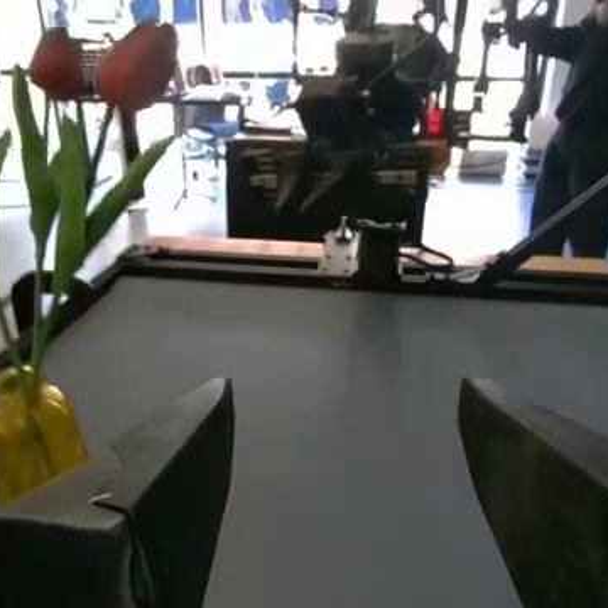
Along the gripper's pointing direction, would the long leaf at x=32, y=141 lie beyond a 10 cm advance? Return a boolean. True
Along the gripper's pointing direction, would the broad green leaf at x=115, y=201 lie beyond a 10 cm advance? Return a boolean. True
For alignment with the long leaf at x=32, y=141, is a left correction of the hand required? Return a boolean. True
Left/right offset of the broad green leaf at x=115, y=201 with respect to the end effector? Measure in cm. 11.0 to the left
